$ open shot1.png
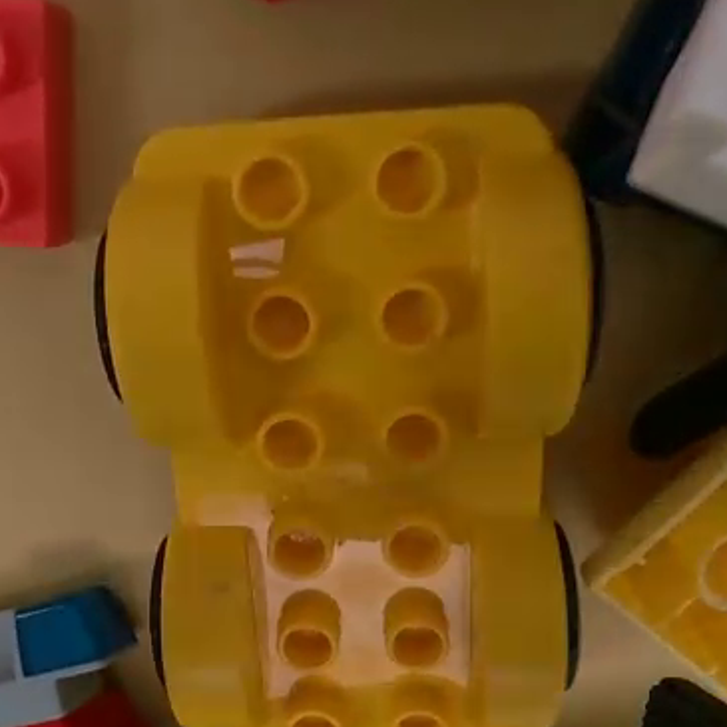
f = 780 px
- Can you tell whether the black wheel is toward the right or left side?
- left
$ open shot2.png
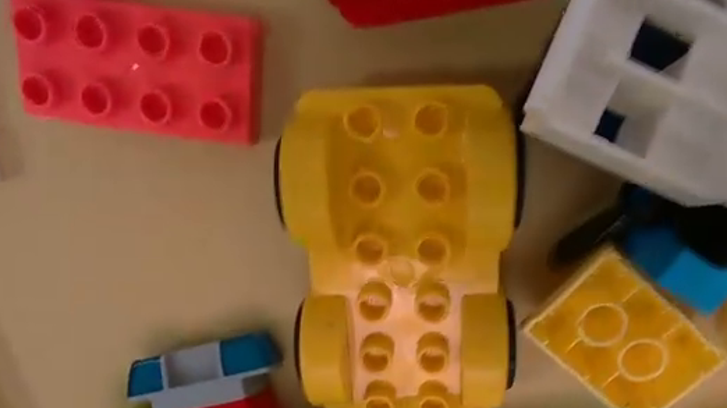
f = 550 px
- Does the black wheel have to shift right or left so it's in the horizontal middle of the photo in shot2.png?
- left
